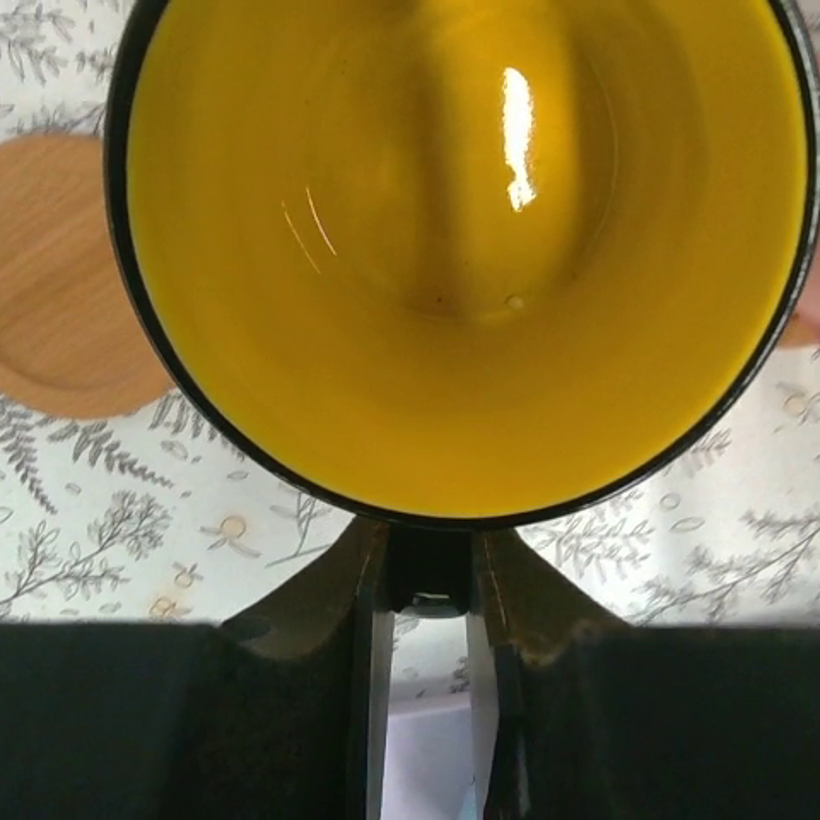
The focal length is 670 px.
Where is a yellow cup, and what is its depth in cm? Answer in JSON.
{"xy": [463, 255], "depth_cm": 14.0}
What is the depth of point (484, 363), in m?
0.129
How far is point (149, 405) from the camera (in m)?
0.226
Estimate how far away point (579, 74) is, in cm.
12.6
